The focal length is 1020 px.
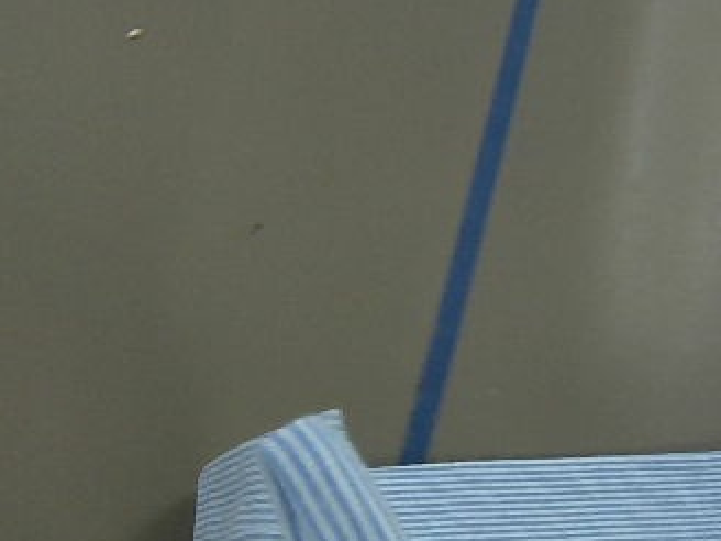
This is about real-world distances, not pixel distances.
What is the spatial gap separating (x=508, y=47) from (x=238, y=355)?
0.618ft

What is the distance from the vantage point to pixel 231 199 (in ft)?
1.43

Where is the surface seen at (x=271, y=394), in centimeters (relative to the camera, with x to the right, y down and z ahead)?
(-3.5, 4.9, 40.4)

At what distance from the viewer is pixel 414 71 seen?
463 millimetres

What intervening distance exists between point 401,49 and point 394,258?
0.10 metres

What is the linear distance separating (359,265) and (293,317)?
0.117ft

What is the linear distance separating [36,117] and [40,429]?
132 millimetres

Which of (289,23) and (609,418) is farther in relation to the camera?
(289,23)

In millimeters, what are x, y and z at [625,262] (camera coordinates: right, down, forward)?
(115, -4, 436)

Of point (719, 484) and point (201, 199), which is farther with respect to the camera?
point (201, 199)

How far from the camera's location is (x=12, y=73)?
45.0 centimetres

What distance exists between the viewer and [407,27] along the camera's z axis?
1.545 ft

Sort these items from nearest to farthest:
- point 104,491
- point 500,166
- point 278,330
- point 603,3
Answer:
point 104,491 → point 278,330 → point 500,166 → point 603,3

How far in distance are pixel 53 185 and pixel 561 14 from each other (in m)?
0.24

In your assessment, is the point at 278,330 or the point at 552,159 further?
the point at 552,159

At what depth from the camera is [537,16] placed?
18.81 inches

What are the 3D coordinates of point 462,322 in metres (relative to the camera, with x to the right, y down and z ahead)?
(0.042, 0.021, 0.421)

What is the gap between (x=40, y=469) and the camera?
389 millimetres

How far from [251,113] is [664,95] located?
0.618 feet

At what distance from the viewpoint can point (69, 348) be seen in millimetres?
408

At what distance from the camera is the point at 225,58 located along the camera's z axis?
1.507 ft

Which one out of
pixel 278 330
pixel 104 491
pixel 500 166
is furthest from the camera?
pixel 500 166

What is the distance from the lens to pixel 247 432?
0.40 metres
